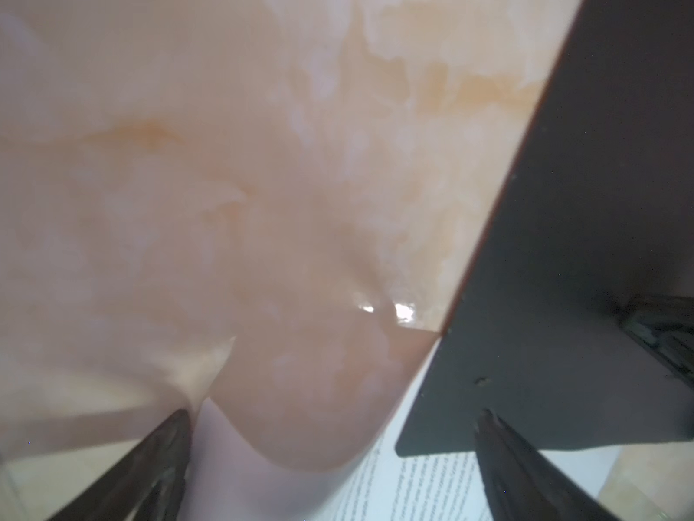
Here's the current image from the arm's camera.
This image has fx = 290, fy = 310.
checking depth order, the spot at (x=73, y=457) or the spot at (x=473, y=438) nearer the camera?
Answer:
The spot at (x=73, y=457), it seems.
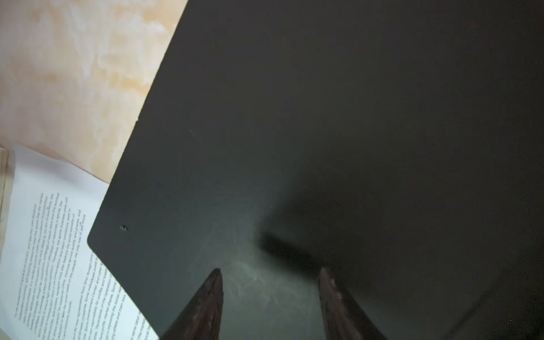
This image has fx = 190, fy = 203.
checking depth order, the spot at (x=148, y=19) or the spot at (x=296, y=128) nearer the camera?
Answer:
The spot at (x=296, y=128), it seems.
